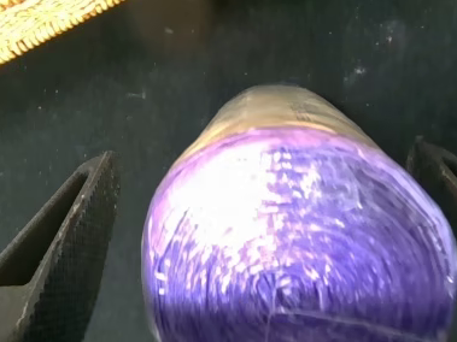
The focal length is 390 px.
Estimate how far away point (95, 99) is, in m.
0.174
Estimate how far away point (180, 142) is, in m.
0.178
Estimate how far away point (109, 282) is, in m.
0.204
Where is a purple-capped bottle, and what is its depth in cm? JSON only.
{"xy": [299, 258], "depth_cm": 6.4}
